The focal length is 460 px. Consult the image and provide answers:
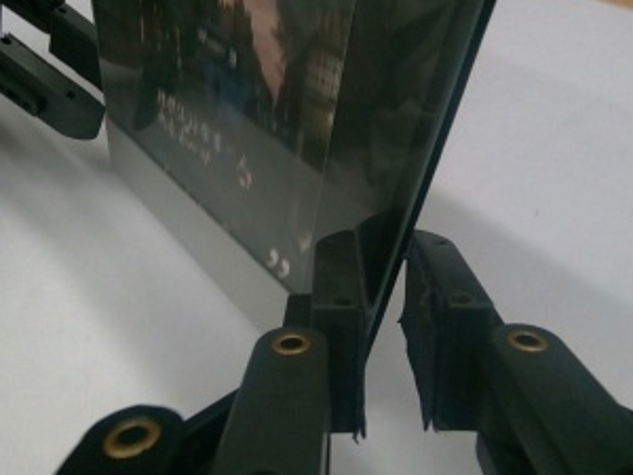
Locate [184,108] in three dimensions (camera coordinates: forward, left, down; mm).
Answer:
(140, 39, -39)

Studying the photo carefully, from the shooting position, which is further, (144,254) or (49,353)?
(144,254)

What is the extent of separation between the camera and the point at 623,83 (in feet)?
0.862

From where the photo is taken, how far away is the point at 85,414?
0.144m

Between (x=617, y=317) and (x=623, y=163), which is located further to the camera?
(x=623, y=163)

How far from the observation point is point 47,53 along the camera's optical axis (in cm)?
29.6

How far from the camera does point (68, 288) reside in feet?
0.579

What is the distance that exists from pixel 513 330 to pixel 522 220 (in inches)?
5.41

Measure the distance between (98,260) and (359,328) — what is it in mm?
145

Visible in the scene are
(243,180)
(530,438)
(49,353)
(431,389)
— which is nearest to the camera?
(530,438)

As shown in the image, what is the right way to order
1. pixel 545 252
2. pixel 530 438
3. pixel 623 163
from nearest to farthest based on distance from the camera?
1. pixel 530 438
2. pixel 545 252
3. pixel 623 163

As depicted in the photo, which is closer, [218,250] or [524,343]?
[524,343]

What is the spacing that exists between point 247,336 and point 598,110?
22.5 cm

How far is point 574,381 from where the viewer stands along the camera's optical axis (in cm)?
5.9

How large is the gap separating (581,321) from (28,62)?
0.744ft

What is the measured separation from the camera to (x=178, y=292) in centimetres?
17.4

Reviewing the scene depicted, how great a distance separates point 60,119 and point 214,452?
6.68 inches

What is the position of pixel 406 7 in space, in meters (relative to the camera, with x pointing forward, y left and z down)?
(0.069, -0.014, -0.035)

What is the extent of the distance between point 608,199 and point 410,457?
149 mm

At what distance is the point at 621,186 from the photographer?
20.5 centimetres

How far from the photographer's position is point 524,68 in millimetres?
276

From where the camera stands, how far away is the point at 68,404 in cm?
14.7

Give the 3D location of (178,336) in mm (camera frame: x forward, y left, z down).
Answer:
(161, 48, 34)
